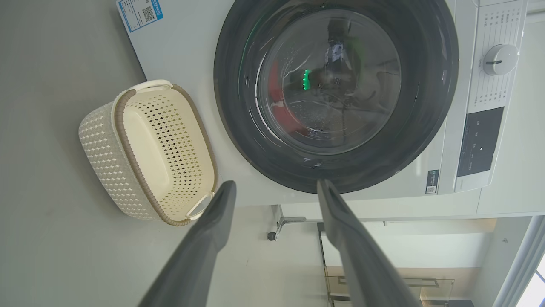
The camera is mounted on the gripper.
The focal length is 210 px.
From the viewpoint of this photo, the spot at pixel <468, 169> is 15 inches away.
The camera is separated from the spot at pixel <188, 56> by 17 inches.
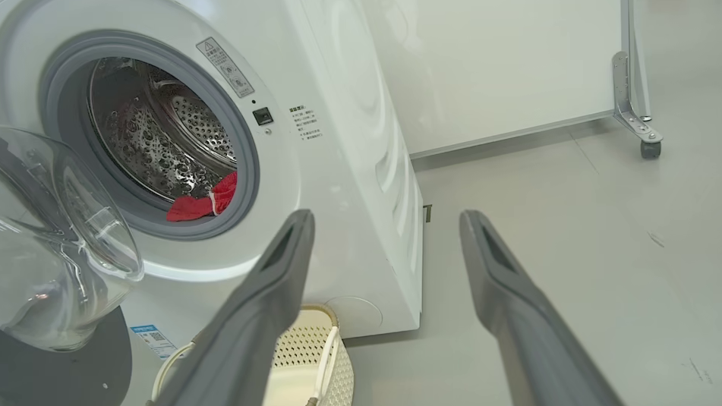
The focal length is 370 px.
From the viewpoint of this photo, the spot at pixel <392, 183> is 28 inches away.
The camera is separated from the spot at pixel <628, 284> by 24 inches.
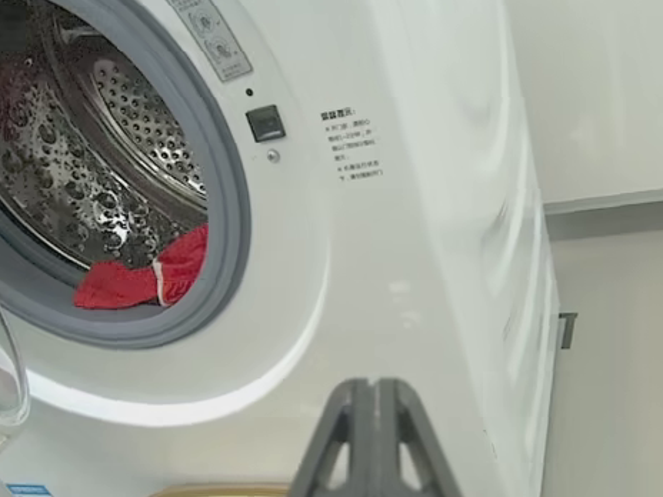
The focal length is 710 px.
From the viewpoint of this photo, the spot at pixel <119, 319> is 24 inches away.
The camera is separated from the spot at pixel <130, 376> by 25 inches.
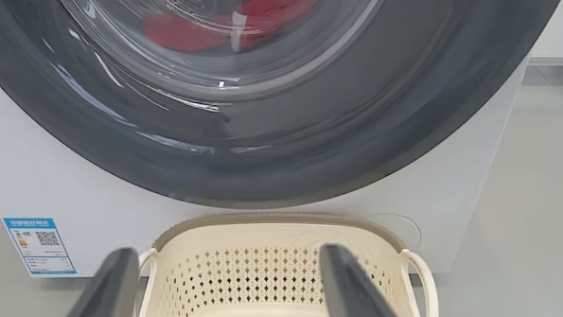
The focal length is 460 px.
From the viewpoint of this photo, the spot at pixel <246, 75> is 17 inches away.
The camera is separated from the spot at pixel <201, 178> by 17 inches.
